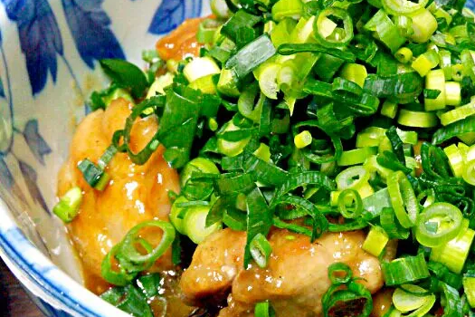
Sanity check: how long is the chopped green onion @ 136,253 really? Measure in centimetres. ~2.0 cm.
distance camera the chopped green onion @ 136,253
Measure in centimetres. ~24.7 cm.
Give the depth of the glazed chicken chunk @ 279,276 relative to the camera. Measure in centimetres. ~22.5 cm.
